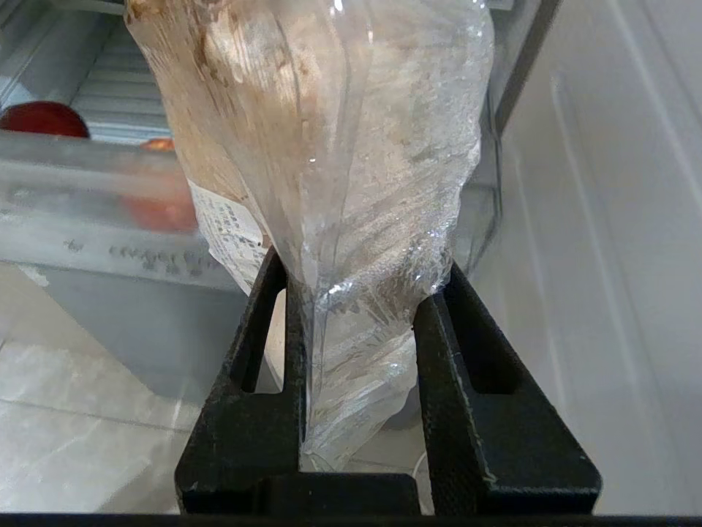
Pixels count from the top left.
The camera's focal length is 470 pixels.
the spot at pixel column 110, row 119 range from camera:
0.478 metres.
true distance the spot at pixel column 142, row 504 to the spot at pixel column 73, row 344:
0.428 metres.
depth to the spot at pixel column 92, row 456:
1.071 metres.
